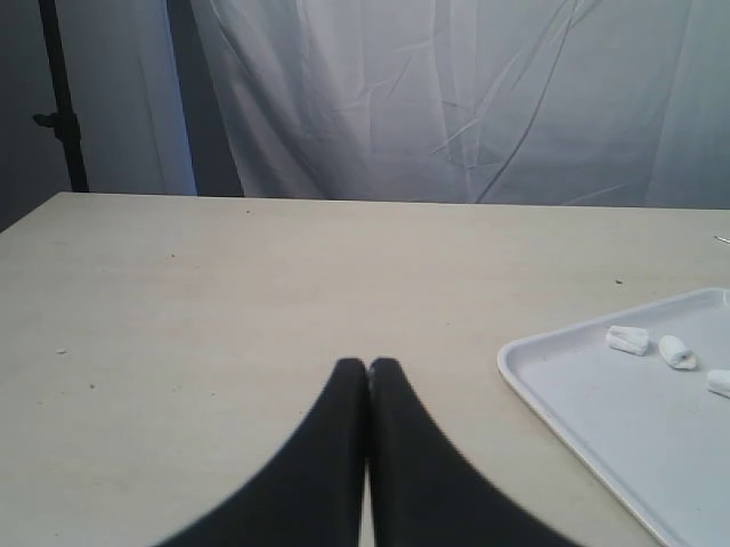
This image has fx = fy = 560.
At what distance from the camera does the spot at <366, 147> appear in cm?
80.4 cm.
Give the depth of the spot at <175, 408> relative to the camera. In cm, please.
37.7 cm.
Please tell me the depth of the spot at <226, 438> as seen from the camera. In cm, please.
35.4 cm.
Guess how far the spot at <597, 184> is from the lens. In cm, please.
79.4 cm.
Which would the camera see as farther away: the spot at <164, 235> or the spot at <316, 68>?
The spot at <316, 68>.
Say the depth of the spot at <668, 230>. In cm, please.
62.6 cm.
